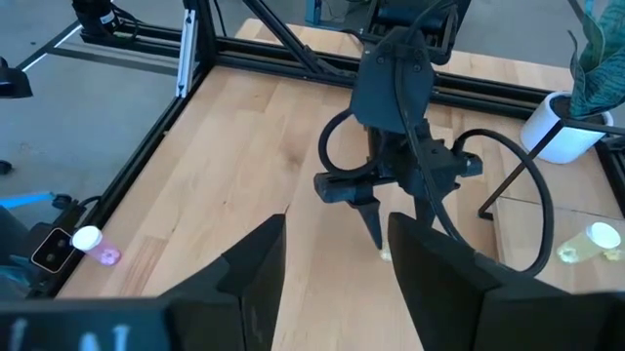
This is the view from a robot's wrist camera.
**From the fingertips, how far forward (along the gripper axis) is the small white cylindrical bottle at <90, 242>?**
approx. 20.1 cm

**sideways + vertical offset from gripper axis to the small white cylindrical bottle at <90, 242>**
left by 25.8 cm / down by 14.0 cm

